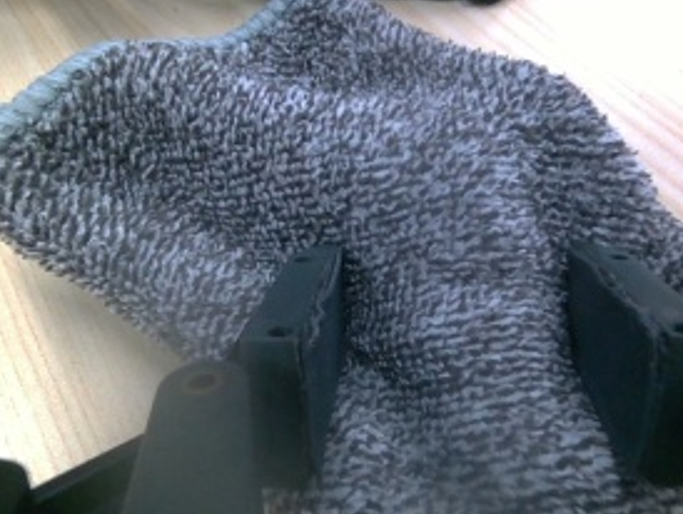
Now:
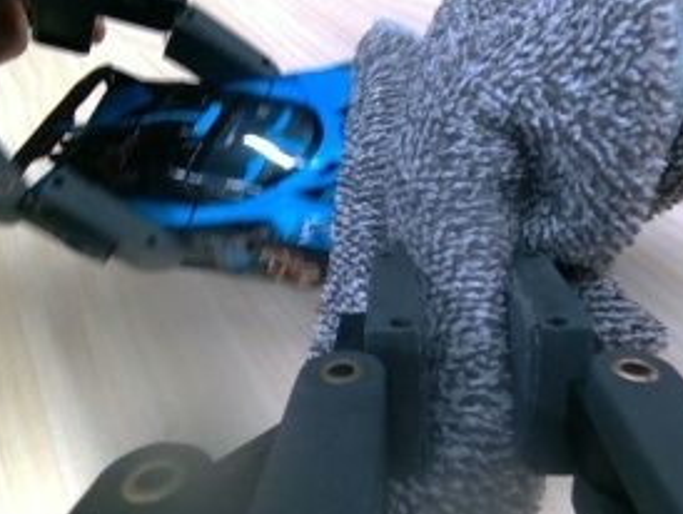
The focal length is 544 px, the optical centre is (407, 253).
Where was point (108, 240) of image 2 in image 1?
moved
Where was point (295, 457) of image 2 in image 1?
on the gripper
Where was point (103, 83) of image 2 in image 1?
out of view
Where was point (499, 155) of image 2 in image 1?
moved
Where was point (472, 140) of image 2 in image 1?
moved
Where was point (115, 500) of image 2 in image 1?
on the gripper
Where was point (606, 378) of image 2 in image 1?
on the gripper
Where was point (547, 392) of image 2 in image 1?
on the gripper
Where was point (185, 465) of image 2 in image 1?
on the gripper
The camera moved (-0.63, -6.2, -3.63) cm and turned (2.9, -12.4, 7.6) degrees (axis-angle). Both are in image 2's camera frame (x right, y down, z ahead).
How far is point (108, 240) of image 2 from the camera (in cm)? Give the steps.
In image 1: it moved, so can't triangulate
Depth by eye ≈ 14.4 cm
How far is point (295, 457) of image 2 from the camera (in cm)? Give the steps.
In image 1: it moves with the camera, so can't triangulate
Depth by eye ≈ 5.4 cm
